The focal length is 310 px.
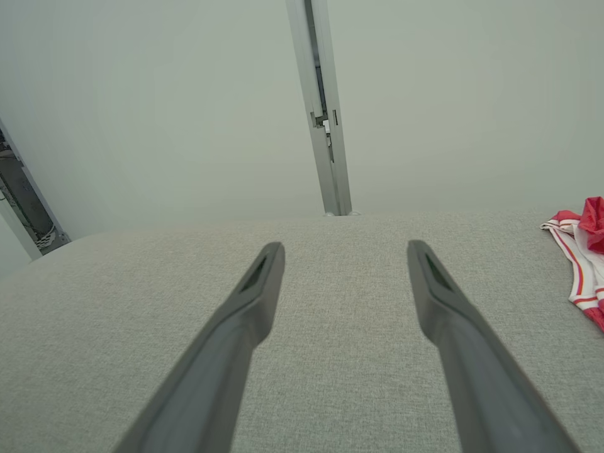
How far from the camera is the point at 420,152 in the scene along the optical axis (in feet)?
2.320

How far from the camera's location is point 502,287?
29.0 centimetres

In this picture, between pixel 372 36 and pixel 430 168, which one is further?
pixel 430 168

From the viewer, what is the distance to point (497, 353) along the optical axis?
0.064m

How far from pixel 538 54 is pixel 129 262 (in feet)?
2.707

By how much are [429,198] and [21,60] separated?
45.83 inches

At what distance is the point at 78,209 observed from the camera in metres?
1.116

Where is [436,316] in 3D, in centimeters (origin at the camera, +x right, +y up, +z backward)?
(3.6, -2.4, -8.1)

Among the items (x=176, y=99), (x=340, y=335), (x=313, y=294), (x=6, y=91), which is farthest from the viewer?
(x=6, y=91)

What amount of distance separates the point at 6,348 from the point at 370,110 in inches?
28.13

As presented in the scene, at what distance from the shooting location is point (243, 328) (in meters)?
0.080

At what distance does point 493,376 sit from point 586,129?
801 mm

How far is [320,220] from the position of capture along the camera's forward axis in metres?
0.520

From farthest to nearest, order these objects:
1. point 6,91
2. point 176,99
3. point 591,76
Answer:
point 6,91, point 176,99, point 591,76

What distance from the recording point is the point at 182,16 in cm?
71.8

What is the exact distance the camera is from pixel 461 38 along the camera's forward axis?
58.1cm

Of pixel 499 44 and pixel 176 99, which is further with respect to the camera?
pixel 176 99

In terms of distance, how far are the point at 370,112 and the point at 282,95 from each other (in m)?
0.213

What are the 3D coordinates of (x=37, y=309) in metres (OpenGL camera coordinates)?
(-0.346, -0.109, -0.433)

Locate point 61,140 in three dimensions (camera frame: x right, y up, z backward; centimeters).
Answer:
(-72.3, 25.9, -99.1)

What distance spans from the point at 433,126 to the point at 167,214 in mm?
811

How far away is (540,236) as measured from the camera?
355mm

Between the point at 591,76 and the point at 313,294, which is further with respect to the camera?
the point at 591,76
